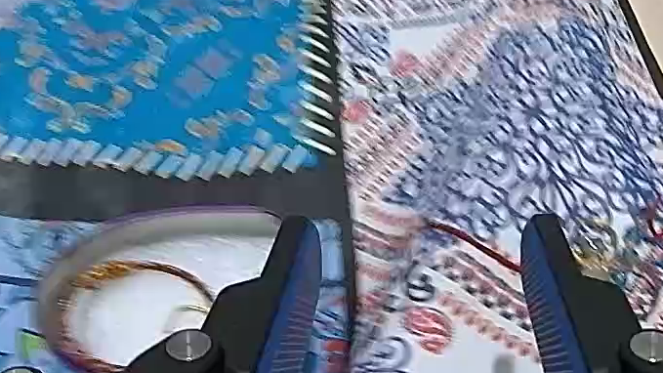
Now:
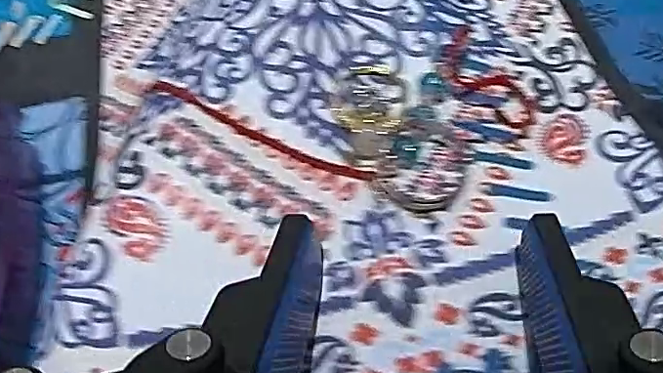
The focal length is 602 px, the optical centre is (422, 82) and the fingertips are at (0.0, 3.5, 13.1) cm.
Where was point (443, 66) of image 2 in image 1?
[640, 220]
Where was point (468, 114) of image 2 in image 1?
[656, 254]
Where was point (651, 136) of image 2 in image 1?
out of view
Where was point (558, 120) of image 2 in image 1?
out of view
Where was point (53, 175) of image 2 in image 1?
[313, 281]
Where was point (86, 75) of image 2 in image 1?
[337, 202]
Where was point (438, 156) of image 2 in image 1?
[638, 284]
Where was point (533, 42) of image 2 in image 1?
out of view
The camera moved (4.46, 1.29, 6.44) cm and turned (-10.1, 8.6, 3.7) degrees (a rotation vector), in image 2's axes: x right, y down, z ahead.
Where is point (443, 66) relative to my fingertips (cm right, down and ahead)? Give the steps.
In image 1: (640, 220)
Lens distortion: too large to triangulate
Estimated depth ~ 16.2 cm
Right of the camera = (x - centre x) * depth / focal length = (443 - 422) * 16.2 / 602 = 0.6 cm
Down from the camera = (y - centre y) * depth / focal length = (66 - 82) * 16.2 / 602 = -0.4 cm
From the fingertips = (right, down, depth) - fingertips = (0.6, -0.4, 16.2) - (0.0, 3.5, 13.1) = (0.6, -3.9, 3.1) cm
If I closed now, would that point be between the fingertips? no
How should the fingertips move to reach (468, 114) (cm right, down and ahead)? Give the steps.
In image 1: (656, 254)
Lens distortion: too large to triangulate
Estimated depth ~ 15.5 cm
Right of the camera = (x - centre x) * depth / focal length = (468 - 422) * 15.5 / 602 = 1.2 cm
Down from the camera = (y - centre y) * depth / focal length = (114 - 82) * 15.5 / 602 = 0.8 cm
From the fingertips = (right, down, depth) - fingertips = (1.2, 0.8, 15.5) - (0.0, 3.5, 13.1) = (1.2, -2.7, 2.4) cm
If I closed now, would that point be between the fingertips? no
